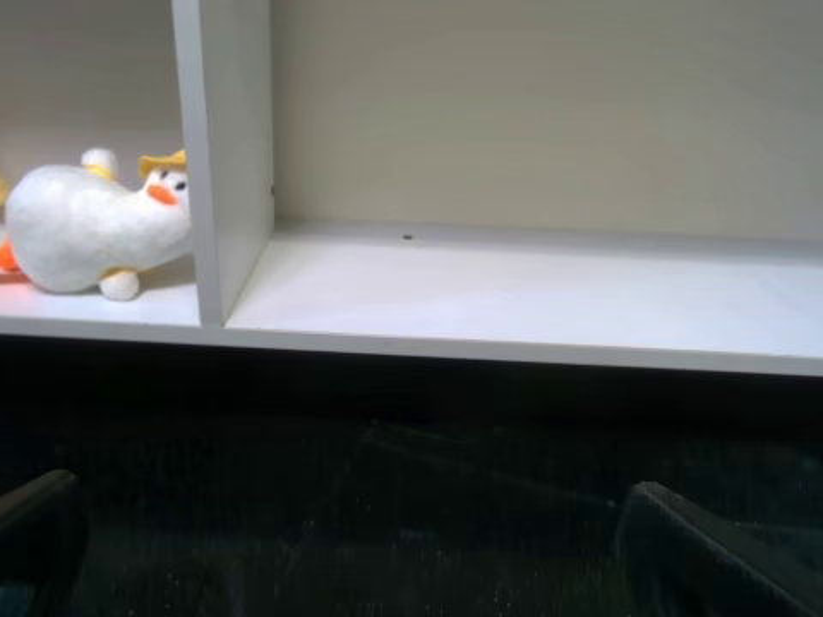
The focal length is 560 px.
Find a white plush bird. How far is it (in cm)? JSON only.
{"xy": [95, 232], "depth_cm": 31.5}
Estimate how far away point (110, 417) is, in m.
0.382
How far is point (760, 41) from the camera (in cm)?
40.4
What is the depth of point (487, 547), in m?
0.291
